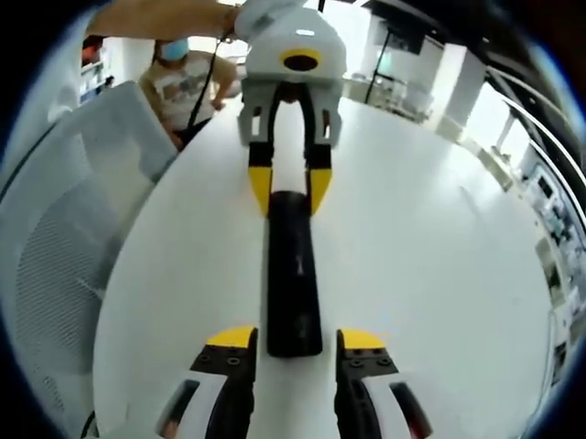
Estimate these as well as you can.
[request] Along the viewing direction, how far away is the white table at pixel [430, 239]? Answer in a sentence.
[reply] The white table at pixel [430, 239] appears at a camera distance of 208 mm.
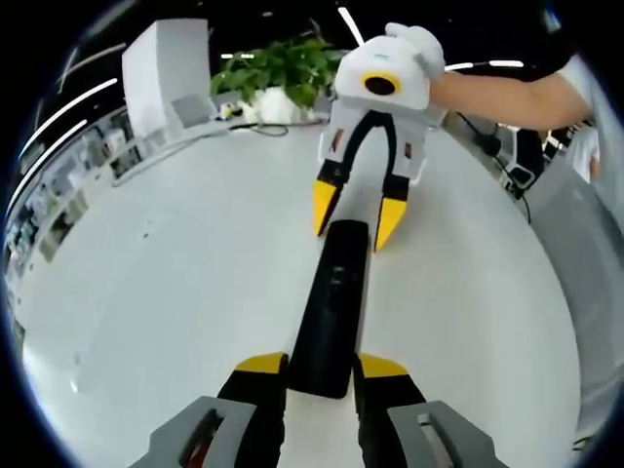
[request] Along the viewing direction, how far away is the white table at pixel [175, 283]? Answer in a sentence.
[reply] The white table at pixel [175, 283] appears at a camera distance of 166 mm.
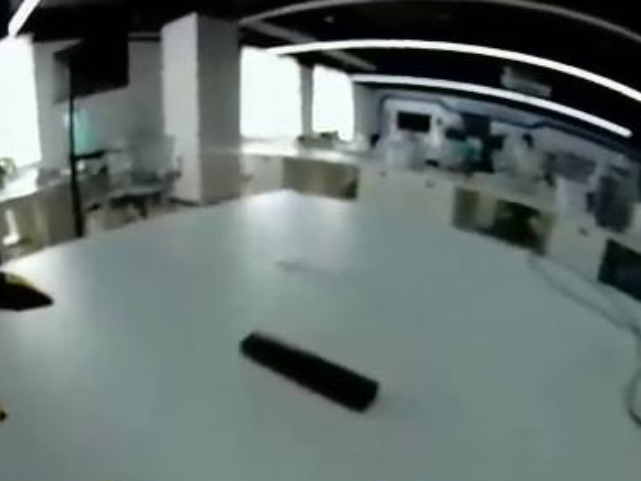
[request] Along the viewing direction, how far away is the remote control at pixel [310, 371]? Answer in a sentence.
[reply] The remote control at pixel [310, 371] appears at a camera distance of 340 mm.
